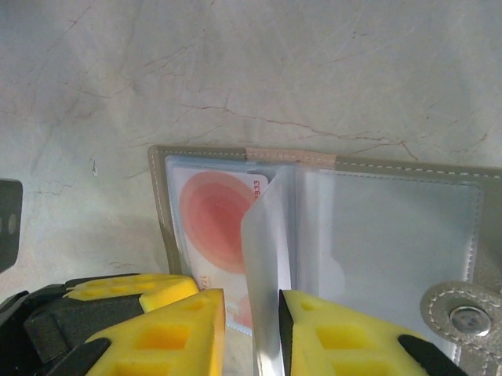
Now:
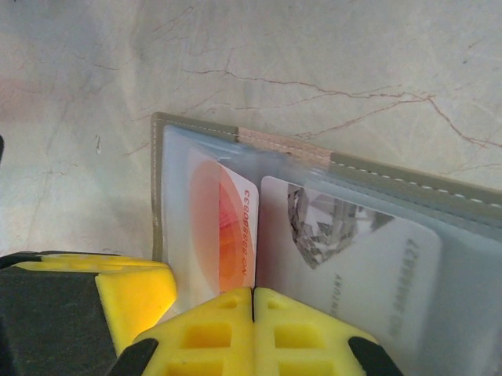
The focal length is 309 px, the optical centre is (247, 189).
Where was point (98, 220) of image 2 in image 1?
[101, 237]
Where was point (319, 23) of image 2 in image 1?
[310, 75]
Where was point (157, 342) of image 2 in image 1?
on the gripper
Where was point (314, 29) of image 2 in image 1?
[306, 80]
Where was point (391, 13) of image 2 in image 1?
[369, 74]
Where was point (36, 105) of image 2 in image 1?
[12, 125]
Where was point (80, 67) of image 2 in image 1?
[63, 92]
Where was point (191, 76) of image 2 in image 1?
[190, 110]
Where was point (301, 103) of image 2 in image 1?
[298, 140]
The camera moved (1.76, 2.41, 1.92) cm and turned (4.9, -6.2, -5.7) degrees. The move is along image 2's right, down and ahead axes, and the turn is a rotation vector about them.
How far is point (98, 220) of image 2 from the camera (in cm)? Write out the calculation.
Match in image 1: (101, 237)
Lens distortion: small
With the camera's turn undone = (101, 237) rotated by (-4.9, 6.2, 5.7) degrees = (133, 249)
Shift in x = 133 - 98 = 35 px
Pixels from centre = 133 - 247 = -114 px
Depth = (focal length * move right - pixels from centre * move ahead) / shift = (309 * 1.76 - (-114) * 1.92) / 35 = (543.84 - (-218.88)) / 35 = 762.72 / 35 = 21.8 cm
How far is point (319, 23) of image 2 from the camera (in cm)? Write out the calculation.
Match in image 1: (310, 75)
Lens distortion: small
With the camera's turn undone = (310, 75) rotated by (-4.9, 6.2, 5.7) degrees = (353, 110)
Shift in y = 110 - 23 = 87 px
Pixels from centre = 110 - 189 = -79 px
Depth = (focal length * move down - pixels from centre * move ahead) / shift = (309 * 2.41 - (-79) * 1.92) / 87 = (744.69 - (-151.68)) / 87 = 896.37 / 87 = 10.3 cm
